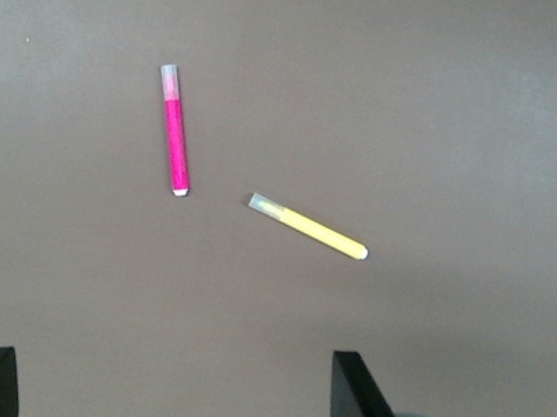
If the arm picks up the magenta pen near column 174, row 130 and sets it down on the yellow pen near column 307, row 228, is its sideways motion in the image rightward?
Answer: yes
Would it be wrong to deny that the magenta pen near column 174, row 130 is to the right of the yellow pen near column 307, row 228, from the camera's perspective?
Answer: no
